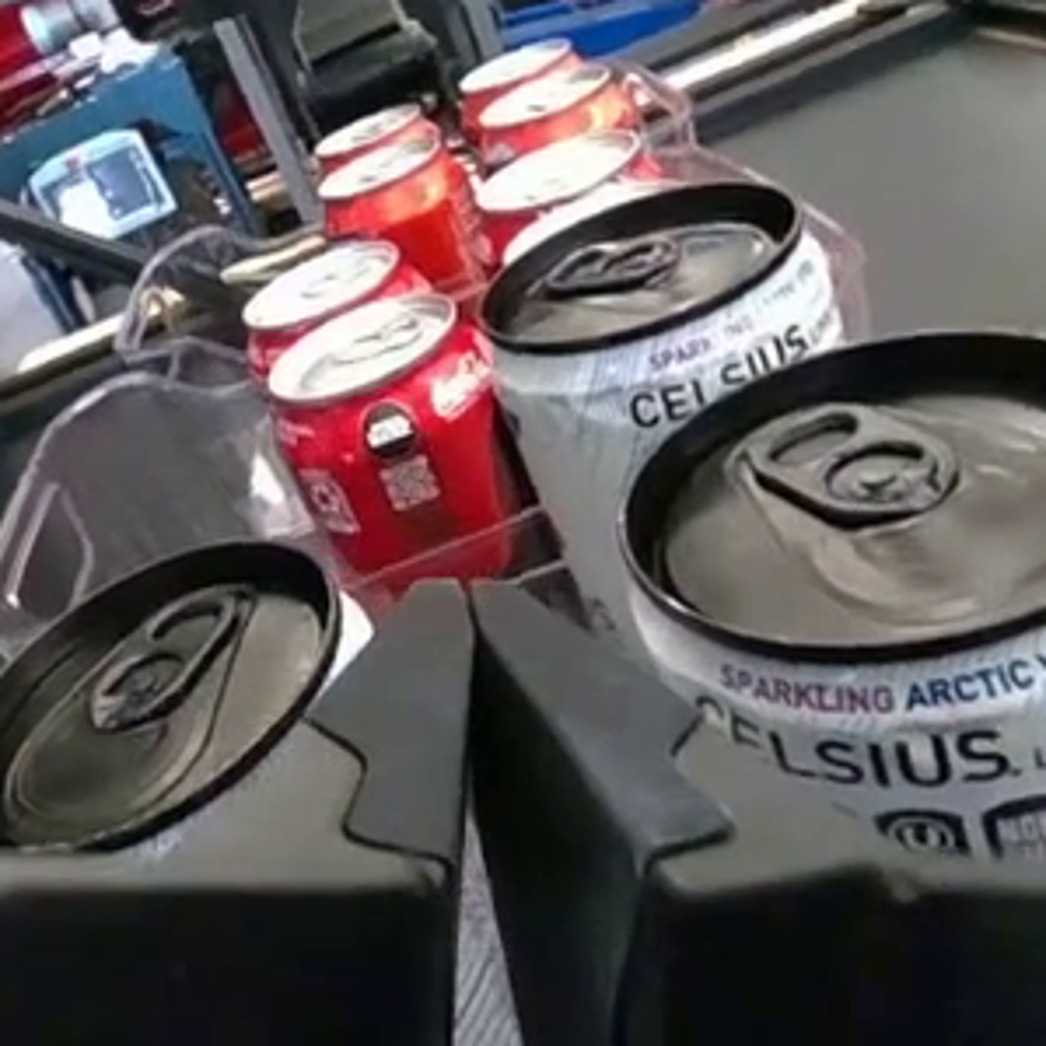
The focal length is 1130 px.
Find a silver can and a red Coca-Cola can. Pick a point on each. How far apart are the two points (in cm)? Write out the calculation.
Silver can: pixel (932, 536), depth ~ 10.8 cm
Red Coca-Cola can: pixel (358, 274), depth ~ 35.1 cm
Offset in the image plane ~ 7.9 cm
Depth offset = 35.1 - 10.8 = 24.3 cm
Distance = sqrt(offset in the image plane**2 + depth offset**2) = sqrt(7.9**2 + 24.3**2) = 25.6 cm
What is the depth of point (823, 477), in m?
0.120
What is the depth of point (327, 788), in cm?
6.5
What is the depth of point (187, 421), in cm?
44.3
